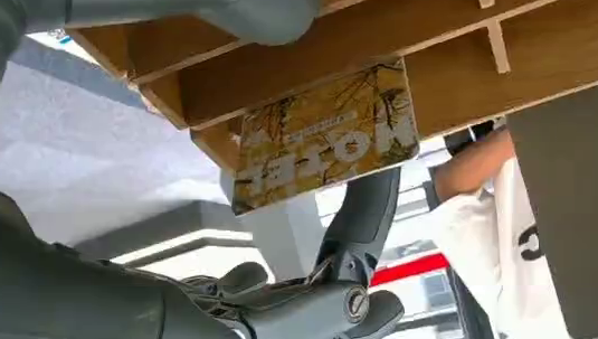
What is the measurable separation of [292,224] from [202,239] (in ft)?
6.36

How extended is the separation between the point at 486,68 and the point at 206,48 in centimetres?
8.7

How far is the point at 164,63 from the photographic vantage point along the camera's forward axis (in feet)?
0.47

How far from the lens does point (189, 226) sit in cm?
310.9

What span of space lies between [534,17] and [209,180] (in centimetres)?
278.1

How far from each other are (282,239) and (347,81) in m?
1.16

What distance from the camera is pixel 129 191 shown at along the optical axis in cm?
275.7

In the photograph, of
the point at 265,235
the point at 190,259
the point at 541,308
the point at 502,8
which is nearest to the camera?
the point at 502,8

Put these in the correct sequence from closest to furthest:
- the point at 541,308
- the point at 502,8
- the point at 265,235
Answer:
the point at 502,8
the point at 541,308
the point at 265,235

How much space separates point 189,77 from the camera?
16.5 cm

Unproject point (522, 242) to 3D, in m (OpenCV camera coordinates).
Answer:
(0.392, 0.128, 0.830)

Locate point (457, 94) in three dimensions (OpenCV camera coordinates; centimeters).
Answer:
(5.1, -2.4, 15.5)

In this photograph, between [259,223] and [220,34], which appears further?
[259,223]

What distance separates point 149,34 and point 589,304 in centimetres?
21.4

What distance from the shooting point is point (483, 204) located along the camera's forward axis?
2.826 feet

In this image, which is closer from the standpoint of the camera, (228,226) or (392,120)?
(392,120)

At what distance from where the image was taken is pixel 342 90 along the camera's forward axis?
143 mm

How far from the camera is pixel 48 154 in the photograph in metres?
2.12

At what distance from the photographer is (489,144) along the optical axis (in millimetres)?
836

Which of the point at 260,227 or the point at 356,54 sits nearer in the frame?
the point at 356,54

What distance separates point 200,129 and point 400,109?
0.07 m

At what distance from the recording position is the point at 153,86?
15.1 cm

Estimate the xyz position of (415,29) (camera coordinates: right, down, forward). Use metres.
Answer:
(0.033, -0.039, 0.136)
